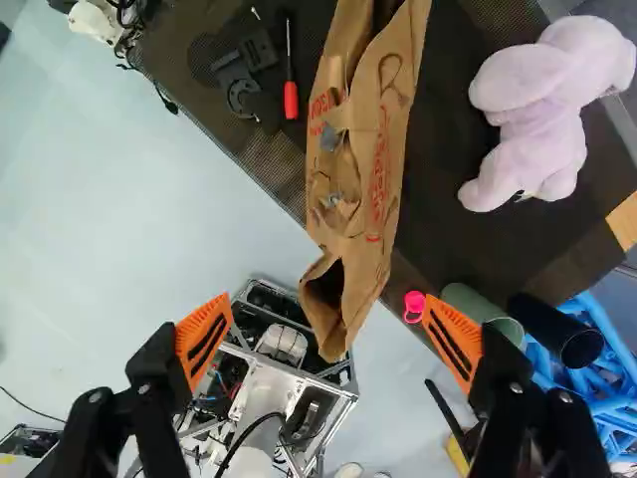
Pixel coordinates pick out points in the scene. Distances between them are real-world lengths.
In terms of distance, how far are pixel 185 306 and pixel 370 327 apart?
1.06 meters

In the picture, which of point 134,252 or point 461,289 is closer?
point 461,289

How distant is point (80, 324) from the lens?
1.36 meters

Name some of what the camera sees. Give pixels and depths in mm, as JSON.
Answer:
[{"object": "screwdriver", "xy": [290, 96], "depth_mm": 452}]

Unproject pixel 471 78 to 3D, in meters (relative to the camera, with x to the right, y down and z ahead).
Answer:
(0.283, -0.338, 0.460)

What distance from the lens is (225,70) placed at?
45.2 centimetres

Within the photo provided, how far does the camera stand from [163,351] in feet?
0.38

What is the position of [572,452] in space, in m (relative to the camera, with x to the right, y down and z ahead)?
(0.086, 0.071, 0.078)

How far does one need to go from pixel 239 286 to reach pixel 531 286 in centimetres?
123.3

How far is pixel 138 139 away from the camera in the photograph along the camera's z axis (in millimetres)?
1094

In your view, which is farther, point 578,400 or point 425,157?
point 425,157

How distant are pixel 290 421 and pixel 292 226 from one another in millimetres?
811

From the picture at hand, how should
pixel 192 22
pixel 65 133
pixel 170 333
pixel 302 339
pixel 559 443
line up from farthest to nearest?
1. pixel 65 133
2. pixel 302 339
3. pixel 192 22
4. pixel 170 333
5. pixel 559 443

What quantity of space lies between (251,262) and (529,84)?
1.20 meters

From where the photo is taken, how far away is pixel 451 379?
4.856 feet

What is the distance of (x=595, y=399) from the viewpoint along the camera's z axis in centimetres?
120.7

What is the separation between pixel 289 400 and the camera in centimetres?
77.3

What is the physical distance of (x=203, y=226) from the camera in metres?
1.21
